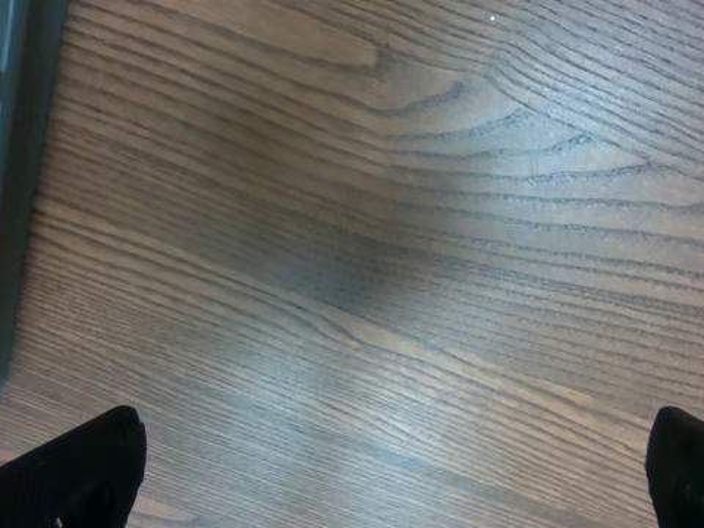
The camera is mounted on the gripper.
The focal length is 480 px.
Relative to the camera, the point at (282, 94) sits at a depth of 8.5 in.
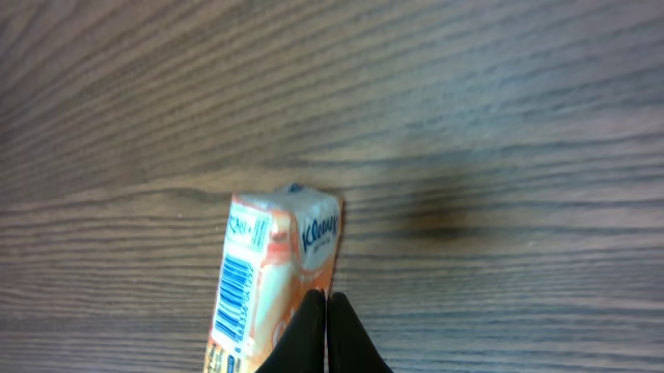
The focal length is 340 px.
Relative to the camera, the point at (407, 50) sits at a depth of 5.5 in.
